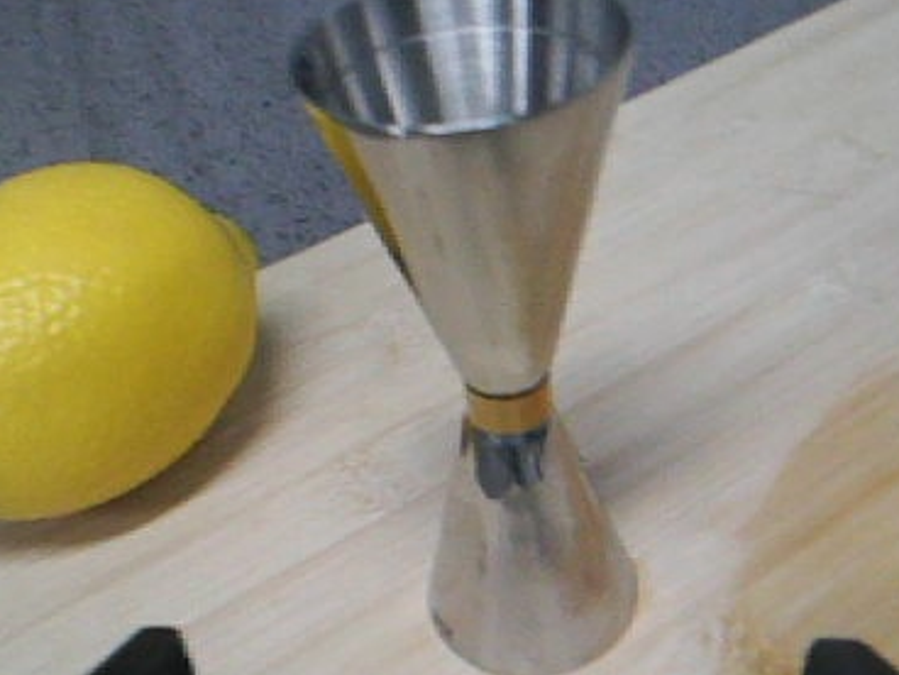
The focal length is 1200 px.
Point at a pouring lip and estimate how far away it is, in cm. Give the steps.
Location: (379, 20)
Edge pixels: (292, 74), (630, 22)
Size in pixels = √((630 - 292)² + (74 - 22)²) = 342 px
True size ≈ 4.6 cm
Distance = focal length × true size / size in pixels = 1200 × 4.6 / 342 = 16.1 cm
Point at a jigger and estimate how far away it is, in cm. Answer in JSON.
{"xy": [465, 86], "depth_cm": 17.6}
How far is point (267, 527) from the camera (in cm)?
25.6
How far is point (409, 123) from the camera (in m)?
0.17
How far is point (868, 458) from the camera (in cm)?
25.5
